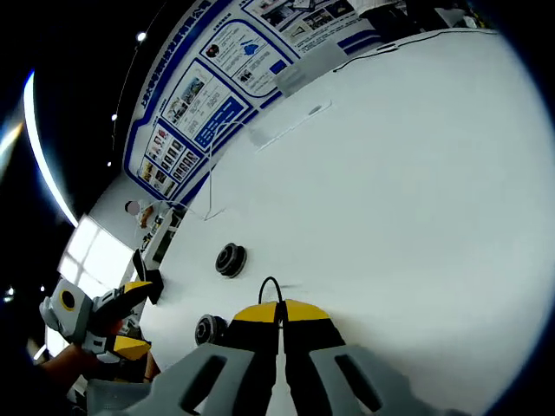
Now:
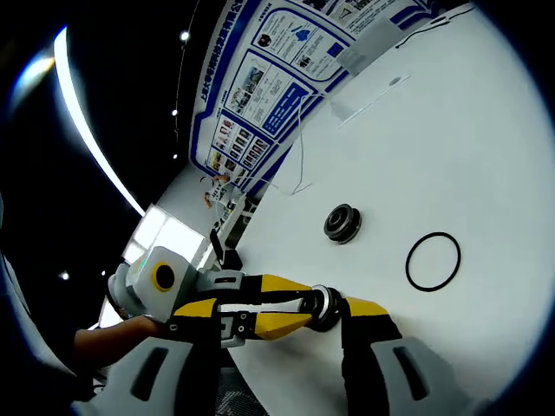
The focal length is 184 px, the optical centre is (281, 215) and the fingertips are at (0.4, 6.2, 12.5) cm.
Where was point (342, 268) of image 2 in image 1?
[225, 299]
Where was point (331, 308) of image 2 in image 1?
[216, 333]
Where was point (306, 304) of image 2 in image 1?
[199, 330]
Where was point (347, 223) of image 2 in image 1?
[231, 261]
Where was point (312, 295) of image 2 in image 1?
[202, 323]
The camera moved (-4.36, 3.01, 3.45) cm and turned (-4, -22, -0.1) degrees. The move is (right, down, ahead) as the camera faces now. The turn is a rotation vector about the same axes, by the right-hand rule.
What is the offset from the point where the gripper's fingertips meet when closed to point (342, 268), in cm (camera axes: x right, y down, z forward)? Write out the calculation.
Match in image 1: (225, 299)
Lens distortion: too large to triangulate
Estimated depth: about 16.8 cm
Right of the camera: about 6.0 cm
Down from the camera: about 5.2 cm
From the fingertips = (right, down, depth) - fingertips = (6.0, 5.2, 16.8) - (0.4, 6.2, 12.5) = (5.6, -1.0, 4.3) cm
Would the fingertips close on that exact spot? no
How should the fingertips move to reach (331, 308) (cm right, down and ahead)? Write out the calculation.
Match in image 1: (216, 333)
Lens distortion: too large to triangulate
Estimated depth: about 12.9 cm
Right of the camera: about 4.0 cm
Down from the camera: about 7.4 cm
From the fingertips = (right, down, depth) - fingertips = (4.0, 7.4, 12.9) - (0.4, 6.2, 12.5) = (3.6, 1.2, 0.4) cm
Would the fingertips close on that exact spot? maybe
